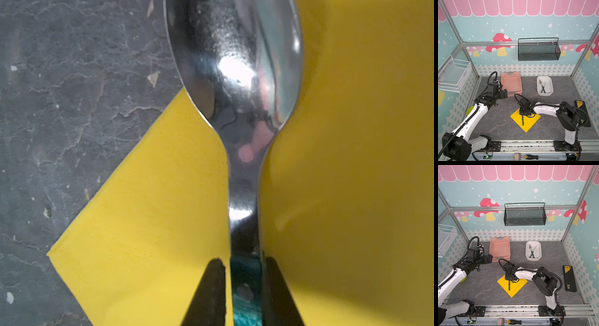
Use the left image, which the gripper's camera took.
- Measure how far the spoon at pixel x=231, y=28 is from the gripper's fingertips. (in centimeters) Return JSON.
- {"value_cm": 7.7}
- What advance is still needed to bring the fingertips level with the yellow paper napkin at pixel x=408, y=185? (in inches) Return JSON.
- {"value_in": 0.2}
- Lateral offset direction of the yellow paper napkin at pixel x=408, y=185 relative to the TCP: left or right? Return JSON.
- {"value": "right"}
